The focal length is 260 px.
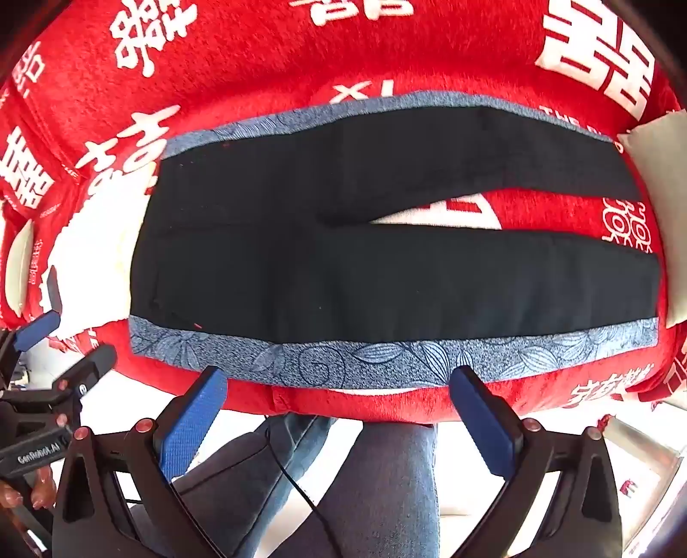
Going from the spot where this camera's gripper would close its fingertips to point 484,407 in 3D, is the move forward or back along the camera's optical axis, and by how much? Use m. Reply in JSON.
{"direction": "back", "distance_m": 0.052}

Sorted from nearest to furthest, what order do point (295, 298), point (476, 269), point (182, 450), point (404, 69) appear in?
point (182, 450) < point (476, 269) < point (295, 298) < point (404, 69)

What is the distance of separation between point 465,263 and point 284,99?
1.243 feet

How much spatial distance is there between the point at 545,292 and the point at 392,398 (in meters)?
0.201

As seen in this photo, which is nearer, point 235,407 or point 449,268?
point 449,268

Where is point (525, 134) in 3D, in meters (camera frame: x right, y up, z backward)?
(0.252, 0.213, -0.239)

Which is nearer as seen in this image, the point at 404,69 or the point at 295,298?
the point at 295,298

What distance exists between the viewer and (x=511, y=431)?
6.2 centimetres

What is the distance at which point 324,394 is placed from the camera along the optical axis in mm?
293

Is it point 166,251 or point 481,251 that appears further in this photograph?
point 166,251

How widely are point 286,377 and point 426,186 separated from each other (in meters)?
0.252

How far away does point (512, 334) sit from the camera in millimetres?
217

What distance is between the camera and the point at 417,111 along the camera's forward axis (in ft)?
0.906

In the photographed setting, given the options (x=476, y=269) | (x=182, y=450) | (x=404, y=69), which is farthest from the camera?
(x=404, y=69)

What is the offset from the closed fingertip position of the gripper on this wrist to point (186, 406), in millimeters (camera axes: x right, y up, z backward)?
(-56, -5, 51)

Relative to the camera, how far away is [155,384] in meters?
0.329

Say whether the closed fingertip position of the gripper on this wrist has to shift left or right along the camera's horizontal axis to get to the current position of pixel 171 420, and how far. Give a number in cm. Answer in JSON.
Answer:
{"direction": "left", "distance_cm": 5.9}

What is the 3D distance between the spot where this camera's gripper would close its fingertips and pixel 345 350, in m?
0.122

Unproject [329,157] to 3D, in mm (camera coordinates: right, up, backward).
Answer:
(-11, 160, -285)

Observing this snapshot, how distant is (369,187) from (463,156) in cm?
12.0

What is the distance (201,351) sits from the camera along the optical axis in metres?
0.280

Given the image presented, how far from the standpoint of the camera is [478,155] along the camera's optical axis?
0.809 ft

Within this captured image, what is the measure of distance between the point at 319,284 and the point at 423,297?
96 mm

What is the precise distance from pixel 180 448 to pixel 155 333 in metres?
0.286

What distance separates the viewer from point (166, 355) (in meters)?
0.282

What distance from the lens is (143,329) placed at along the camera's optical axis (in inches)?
11.21

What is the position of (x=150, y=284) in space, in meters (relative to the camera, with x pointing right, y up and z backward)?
(-0.250, 0.011, -0.287)
